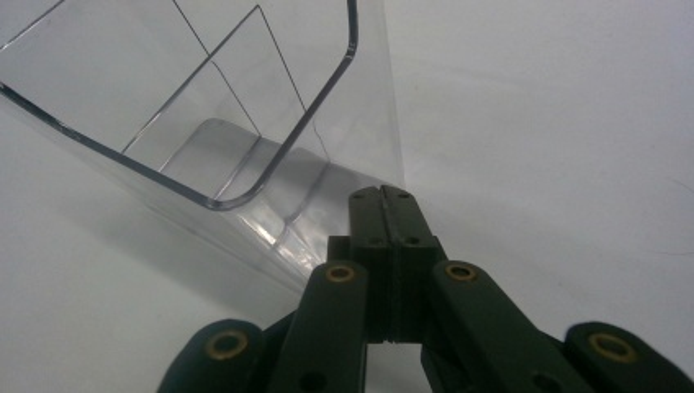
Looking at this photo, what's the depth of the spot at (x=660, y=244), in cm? 12
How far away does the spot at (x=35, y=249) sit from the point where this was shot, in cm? 19
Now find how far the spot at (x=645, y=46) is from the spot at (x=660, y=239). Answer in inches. 4
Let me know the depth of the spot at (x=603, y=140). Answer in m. 0.15
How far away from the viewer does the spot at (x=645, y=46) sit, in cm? 17
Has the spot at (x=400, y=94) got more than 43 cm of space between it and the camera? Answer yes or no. no
